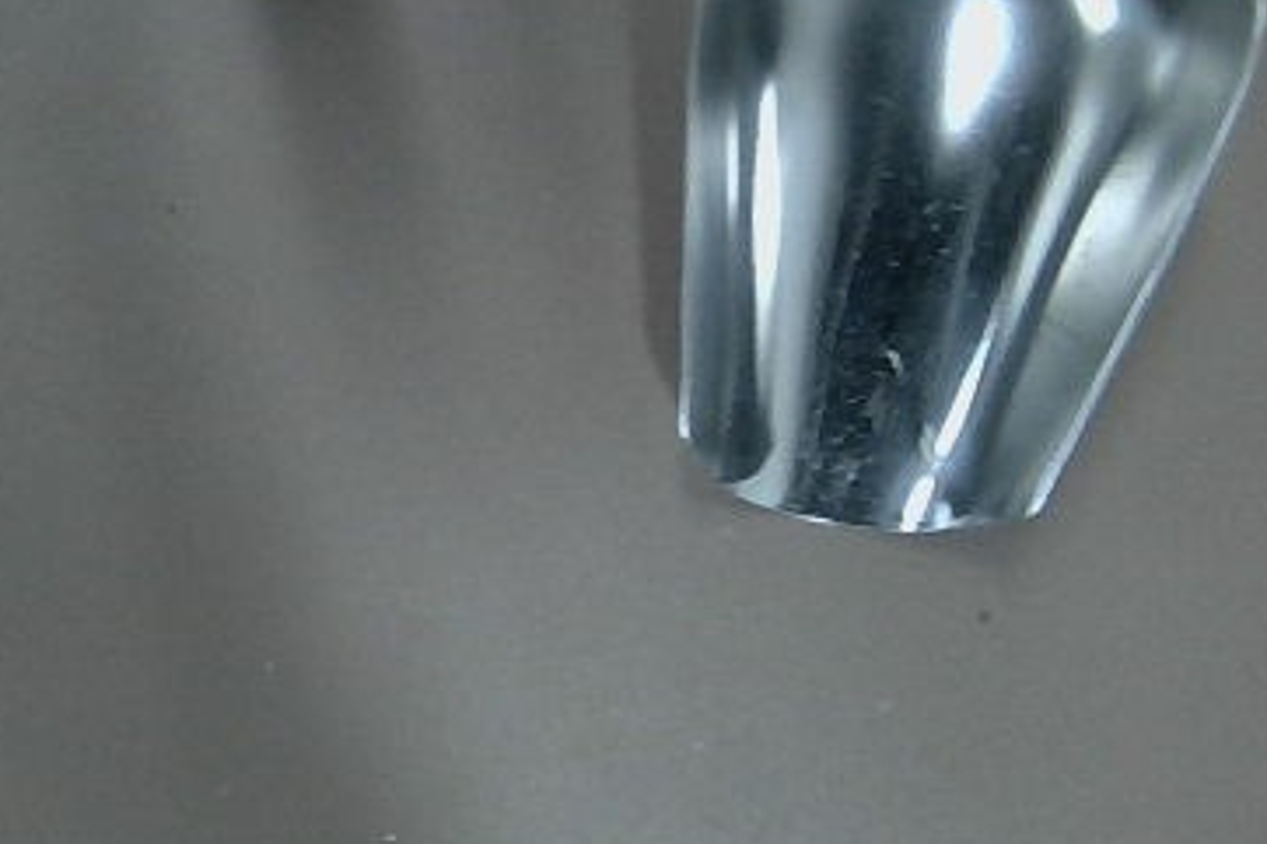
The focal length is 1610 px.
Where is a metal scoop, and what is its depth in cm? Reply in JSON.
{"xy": [957, 166], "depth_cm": 30.3}
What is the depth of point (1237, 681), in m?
0.33
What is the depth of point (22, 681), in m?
0.34
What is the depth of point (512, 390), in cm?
33.6
